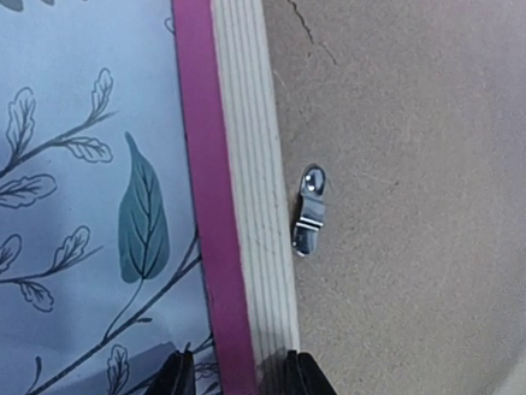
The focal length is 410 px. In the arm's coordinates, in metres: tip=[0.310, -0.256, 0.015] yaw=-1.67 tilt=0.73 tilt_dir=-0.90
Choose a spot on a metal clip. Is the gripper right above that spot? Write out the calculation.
Metal clip: at (309, 222)
Where the gripper would land: (239, 370)
Error right in the image ≈ 0.023 m
Error up in the image ≈ 0.037 m
Image right, in the arm's axes = (cos(yaw), sin(yaw)) = (cos(-1.67), sin(-1.67)) = (-0.099, -0.995)
Image up, in the arm's axes = (-sin(yaw), cos(yaw)) = (0.995, -0.099)
Move = error right * image right + error up * image up = 0.023 * (-0.099, -0.995) + 0.037 * (0.995, -0.099) = (0.035, -0.027) m
New position = tip + move = (0.310, -0.256) + (0.035, -0.027) = (0.345, -0.283) m
Distance to move = sqrt(0.035^2 + (-0.027)^2) = 0.044 m
Lined up (within 0.02 m)? 0.044 >= 0.02, so no
